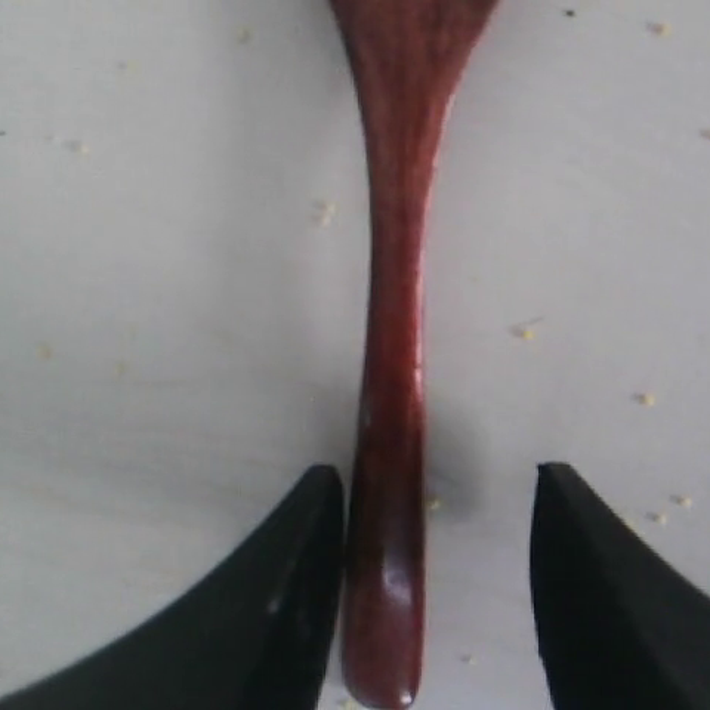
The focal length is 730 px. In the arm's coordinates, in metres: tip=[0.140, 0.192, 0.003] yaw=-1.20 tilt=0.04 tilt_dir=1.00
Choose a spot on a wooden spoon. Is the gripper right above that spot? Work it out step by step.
Wooden spoon: at (408, 48)
Where the gripper would land: (442, 478)
Error right in the image ≈ -0.006 m
Error up in the image ≈ 0.072 m
Image right, in the arm's axes = (cos(yaw), sin(yaw)) = (cos(-1.20), sin(-1.20)) = (0.362, -0.932)
Image up, in the arm's axes = (-sin(yaw), cos(yaw)) = (0.932, 0.362)
Move = error right × image right + error up × image up = -0.006 × (0.362, -0.932) + 0.072 × (0.932, 0.362) = (0.065, 0.032) m
Target = tip + move = (0.140, 0.192) + (0.065, 0.032) = (0.205, 0.224) m
Length of the move = √(0.065² + 0.032²) = 0.072 m
Lined up (within 0.02 m)? 0.072 ≥ 0.02, so no
